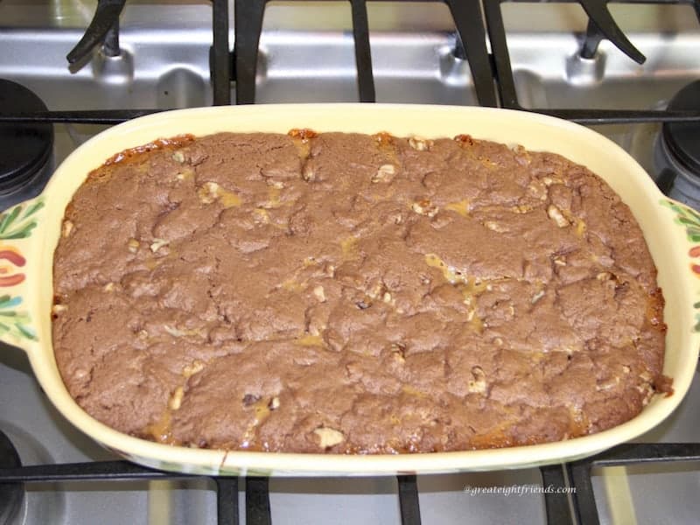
What's the depth of the baked chocolate dessert near (355, 297) in this frame? [centimeters] Return JSON. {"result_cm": 65.0}
quick q: point (80, 403) under 30 centimetres from the cam? Return JSON. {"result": false}
Depth reading at point (146, 395)? [centimeters] Return JSON. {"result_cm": 61.4}
Distance of point (255, 361) from camera < 30 centimetres? Return JSON. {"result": false}
Point (255, 361) to the baked chocolate dessert near (355, 297), how far? [centimeters] Return JSON. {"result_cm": 6.6}
